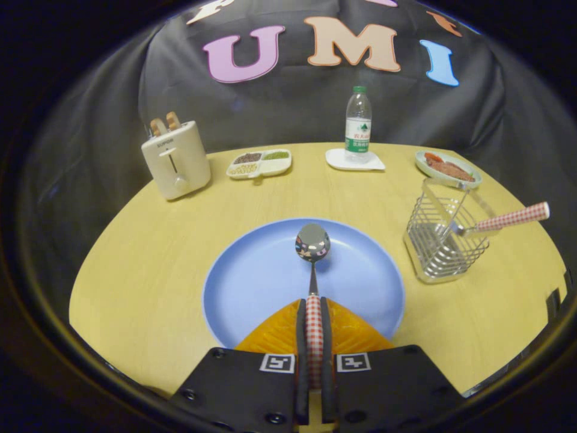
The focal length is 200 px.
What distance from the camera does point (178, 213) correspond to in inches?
14.71

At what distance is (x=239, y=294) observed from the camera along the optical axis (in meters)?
0.198

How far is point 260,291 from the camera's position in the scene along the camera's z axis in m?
0.201

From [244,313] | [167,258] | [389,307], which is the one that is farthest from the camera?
[167,258]

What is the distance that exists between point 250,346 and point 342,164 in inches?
18.09

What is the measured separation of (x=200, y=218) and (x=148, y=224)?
0.502 ft

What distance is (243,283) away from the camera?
0.689ft

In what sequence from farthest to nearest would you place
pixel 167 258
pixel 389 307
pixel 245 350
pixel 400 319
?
1. pixel 167 258
2. pixel 389 307
3. pixel 400 319
4. pixel 245 350

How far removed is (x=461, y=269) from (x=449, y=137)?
745mm

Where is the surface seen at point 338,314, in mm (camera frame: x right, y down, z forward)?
(30, 73, 109)

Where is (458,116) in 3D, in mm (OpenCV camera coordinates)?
(662, -489, 463)

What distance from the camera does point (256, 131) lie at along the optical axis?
0.669 metres

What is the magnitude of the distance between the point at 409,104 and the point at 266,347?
2.716ft

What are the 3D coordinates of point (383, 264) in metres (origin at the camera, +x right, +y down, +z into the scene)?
(0.103, 0.061, 0.193)

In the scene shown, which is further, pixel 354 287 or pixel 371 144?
pixel 371 144

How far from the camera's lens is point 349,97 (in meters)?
0.541

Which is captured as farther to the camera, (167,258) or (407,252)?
(167,258)

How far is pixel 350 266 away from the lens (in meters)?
0.212

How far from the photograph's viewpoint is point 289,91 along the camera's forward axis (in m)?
0.550

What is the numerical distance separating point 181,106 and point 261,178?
574 millimetres

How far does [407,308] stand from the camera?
165 mm

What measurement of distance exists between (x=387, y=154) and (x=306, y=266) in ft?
1.589

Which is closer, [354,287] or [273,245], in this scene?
[354,287]
